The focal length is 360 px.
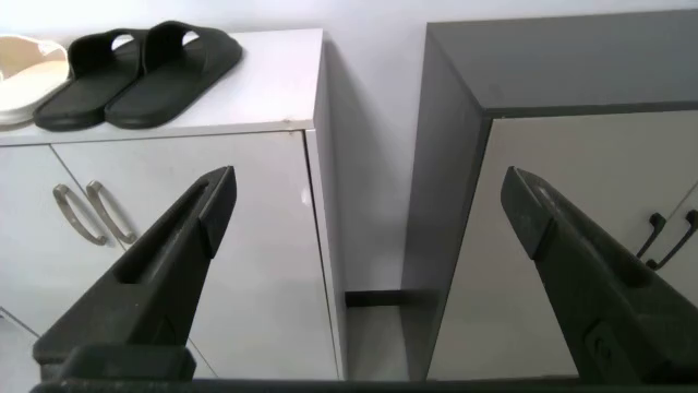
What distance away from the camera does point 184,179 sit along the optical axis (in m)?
0.452

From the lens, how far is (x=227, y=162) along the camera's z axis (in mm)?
435

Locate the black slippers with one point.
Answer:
(136, 71)

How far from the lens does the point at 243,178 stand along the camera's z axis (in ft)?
1.491
